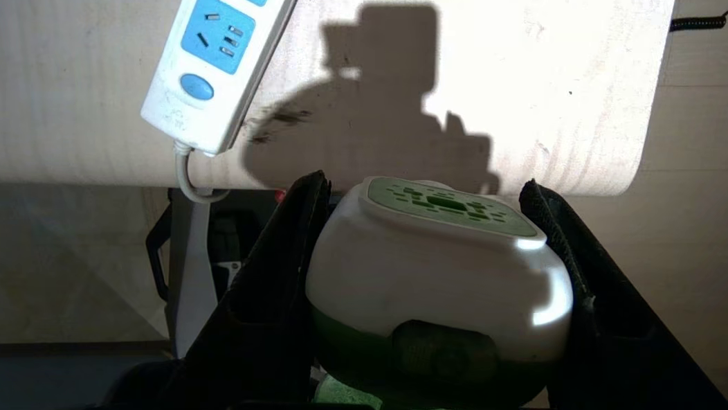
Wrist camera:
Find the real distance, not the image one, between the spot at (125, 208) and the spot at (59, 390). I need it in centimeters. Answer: 51.8 cm.
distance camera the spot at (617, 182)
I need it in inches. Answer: 11.7 in.
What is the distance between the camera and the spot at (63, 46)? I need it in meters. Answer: 0.297 m.
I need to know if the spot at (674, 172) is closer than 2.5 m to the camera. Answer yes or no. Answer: Yes.
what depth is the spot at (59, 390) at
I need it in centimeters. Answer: 120.7 cm.
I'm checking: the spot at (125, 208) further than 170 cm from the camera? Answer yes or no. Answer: No.
